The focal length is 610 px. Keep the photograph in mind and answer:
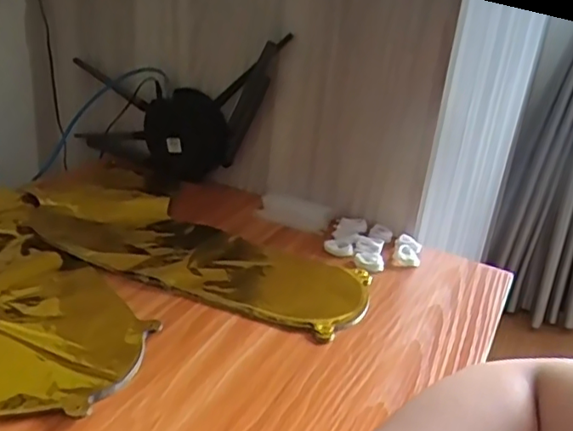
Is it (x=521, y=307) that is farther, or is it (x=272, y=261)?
(x=521, y=307)

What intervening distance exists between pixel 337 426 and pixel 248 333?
0.12 m

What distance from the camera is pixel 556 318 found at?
1.93 m

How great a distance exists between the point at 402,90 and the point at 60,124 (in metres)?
0.50

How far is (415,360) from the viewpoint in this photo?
1.643 ft

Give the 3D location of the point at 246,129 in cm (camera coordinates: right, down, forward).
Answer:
(-5.0, -10.6, 75.1)

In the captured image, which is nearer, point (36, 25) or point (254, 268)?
point (254, 268)

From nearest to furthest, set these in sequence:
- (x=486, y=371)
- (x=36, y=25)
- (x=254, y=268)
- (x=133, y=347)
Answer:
1. (x=486, y=371)
2. (x=133, y=347)
3. (x=254, y=268)
4. (x=36, y=25)

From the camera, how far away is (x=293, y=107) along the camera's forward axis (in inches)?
28.65

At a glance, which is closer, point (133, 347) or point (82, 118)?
point (133, 347)

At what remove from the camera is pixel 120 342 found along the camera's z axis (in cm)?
47.4

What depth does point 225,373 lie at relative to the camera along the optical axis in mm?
466

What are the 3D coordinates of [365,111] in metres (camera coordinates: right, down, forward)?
(0.103, -0.134, 0.784)

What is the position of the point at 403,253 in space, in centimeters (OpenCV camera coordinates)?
(12.5, 4.0, 65.0)

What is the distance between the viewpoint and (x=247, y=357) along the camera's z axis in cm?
48.3

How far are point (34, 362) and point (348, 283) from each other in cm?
29.6

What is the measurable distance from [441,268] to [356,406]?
24.9 cm

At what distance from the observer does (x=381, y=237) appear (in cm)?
68.5

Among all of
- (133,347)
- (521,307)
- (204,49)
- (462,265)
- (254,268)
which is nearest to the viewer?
(133,347)

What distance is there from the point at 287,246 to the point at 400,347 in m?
0.18

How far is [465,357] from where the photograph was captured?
518mm

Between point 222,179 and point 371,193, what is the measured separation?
1.005 ft

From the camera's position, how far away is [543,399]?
36.0 cm
